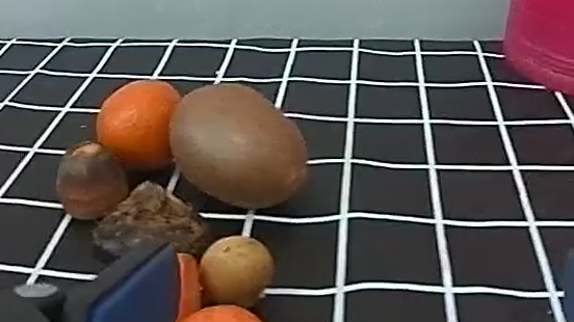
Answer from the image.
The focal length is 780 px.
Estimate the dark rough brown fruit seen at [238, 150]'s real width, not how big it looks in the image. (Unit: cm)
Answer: 6.1 cm
